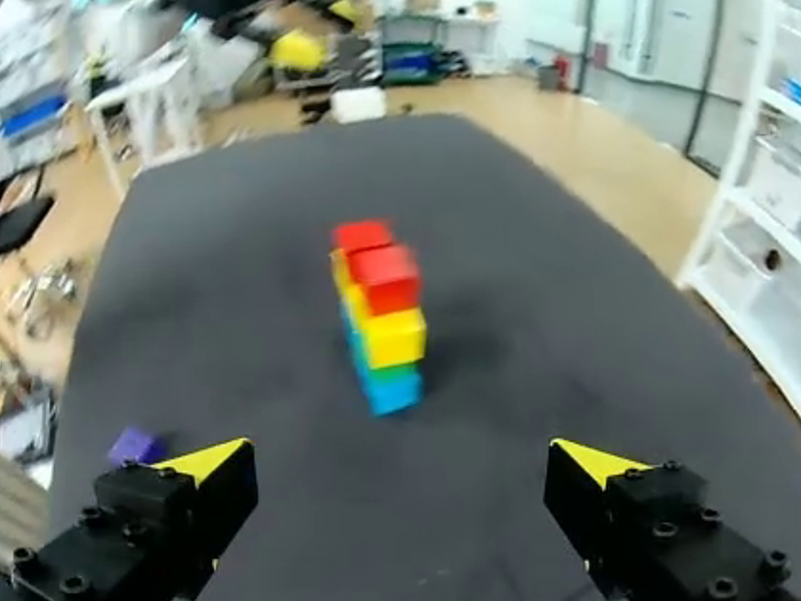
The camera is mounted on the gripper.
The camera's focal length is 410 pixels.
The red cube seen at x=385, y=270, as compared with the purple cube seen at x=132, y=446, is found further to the right in the image.
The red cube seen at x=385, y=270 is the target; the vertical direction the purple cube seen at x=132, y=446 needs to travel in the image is up.
